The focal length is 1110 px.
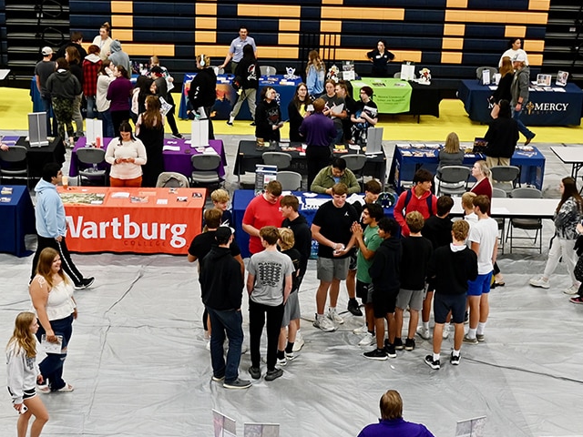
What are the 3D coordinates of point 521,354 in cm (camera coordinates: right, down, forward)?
(201, 119, 970)

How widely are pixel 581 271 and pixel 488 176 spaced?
1275mm

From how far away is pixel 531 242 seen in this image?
12640 millimetres

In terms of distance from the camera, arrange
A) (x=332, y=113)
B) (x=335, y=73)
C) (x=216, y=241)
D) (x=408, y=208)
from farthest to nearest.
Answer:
(x=335, y=73) → (x=332, y=113) → (x=408, y=208) → (x=216, y=241)

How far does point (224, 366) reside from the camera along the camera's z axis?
898 centimetres

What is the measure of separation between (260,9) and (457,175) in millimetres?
8126

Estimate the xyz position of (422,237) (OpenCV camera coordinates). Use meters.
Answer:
(1.06, 0.15, 9.01)

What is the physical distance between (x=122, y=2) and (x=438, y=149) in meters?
7.99

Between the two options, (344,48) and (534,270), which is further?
(344,48)

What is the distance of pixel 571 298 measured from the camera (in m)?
10.9

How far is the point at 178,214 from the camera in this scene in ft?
38.3

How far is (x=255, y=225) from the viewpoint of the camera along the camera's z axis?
9.84 meters

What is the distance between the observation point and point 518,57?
18202 millimetres

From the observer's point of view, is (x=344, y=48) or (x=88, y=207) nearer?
(x=88, y=207)

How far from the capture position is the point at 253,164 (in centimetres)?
1386

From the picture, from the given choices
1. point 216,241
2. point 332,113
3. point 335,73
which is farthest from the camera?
point 335,73

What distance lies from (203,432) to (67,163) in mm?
7798

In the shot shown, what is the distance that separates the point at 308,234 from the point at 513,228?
14.5ft

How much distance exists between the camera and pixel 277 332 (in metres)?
8.81

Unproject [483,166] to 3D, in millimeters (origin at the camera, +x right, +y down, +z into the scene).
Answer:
(1859, -508, 10757)

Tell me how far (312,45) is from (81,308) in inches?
436

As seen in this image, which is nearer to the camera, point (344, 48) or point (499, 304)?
point (499, 304)

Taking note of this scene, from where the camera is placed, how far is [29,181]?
43.9 ft
